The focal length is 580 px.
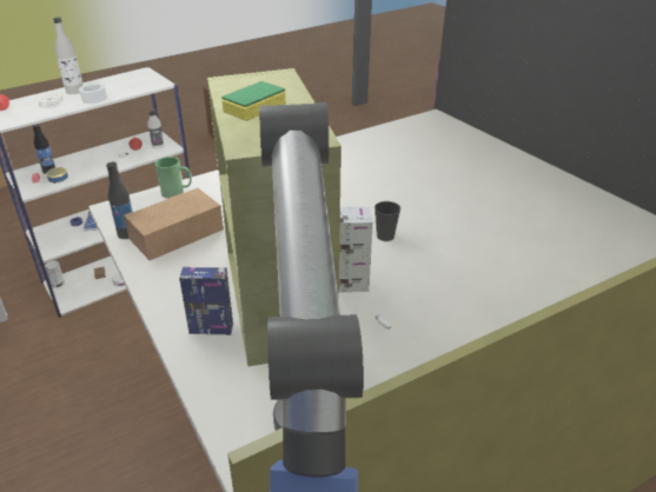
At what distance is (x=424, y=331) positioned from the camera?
4.449ft

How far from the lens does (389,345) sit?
1.318 meters

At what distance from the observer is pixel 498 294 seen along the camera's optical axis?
1463 millimetres

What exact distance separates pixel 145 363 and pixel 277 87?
1580 millimetres

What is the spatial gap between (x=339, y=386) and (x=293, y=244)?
0.575ft

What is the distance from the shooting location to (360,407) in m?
0.926

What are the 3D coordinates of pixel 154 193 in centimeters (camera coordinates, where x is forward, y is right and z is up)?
(184.9, -56.4, 17.0)

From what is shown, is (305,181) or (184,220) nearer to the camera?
(305,181)

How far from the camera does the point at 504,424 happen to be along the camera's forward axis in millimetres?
1231

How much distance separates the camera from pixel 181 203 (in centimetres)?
163.9

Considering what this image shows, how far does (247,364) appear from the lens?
1.251 meters

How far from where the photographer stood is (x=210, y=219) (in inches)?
64.14

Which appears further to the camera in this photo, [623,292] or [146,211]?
[146,211]

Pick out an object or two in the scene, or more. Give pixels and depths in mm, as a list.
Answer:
- mug (171, 177): 1780 mm
- box (355, 248): 1384 mm

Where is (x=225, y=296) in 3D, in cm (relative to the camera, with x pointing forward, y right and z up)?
(126.2, -22.4, -10.9)

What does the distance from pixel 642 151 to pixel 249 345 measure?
1234mm

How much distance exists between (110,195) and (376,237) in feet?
2.456

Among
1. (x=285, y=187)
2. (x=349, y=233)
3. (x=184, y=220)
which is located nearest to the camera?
(x=285, y=187)
